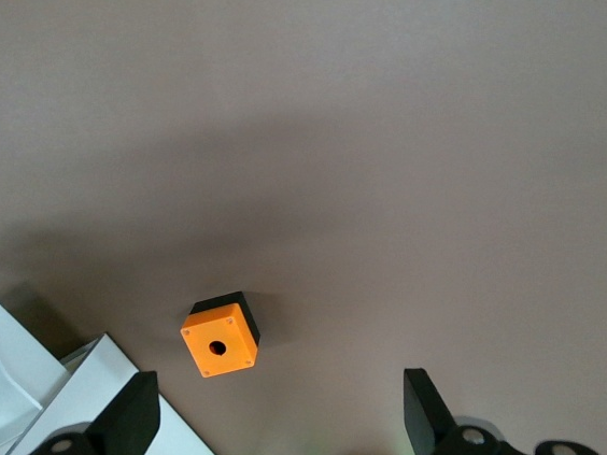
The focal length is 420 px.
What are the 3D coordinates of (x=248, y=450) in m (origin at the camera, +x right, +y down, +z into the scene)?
(-0.089, 0.359, 0.671)

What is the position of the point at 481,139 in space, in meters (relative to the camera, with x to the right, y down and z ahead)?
(0.207, -0.103, 0.479)

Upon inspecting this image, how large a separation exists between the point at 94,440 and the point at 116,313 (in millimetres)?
514

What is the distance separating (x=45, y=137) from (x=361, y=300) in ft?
1.46

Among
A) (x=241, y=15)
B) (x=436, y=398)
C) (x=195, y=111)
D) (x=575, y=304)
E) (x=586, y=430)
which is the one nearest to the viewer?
(x=436, y=398)

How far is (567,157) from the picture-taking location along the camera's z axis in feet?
1.58

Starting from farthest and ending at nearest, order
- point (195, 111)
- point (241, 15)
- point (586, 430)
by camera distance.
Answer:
1. point (586, 430)
2. point (195, 111)
3. point (241, 15)

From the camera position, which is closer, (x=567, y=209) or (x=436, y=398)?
(x=436, y=398)

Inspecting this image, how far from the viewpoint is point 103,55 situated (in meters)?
0.47

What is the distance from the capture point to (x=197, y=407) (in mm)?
642

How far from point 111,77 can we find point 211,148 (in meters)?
0.14

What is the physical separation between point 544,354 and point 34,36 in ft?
2.49

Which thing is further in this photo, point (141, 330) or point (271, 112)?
point (141, 330)

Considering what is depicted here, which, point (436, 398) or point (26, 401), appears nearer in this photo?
point (436, 398)

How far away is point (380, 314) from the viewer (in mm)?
570

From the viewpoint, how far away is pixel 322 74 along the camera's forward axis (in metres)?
0.46

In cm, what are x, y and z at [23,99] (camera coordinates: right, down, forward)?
(-32.8, -15.0, 48.6)

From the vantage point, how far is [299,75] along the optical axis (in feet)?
1.52

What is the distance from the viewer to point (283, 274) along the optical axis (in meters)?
0.55

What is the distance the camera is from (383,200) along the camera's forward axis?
1.677ft

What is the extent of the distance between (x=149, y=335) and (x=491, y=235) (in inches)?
19.12

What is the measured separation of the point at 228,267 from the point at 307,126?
21.1 centimetres

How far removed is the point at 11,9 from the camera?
1.483 feet
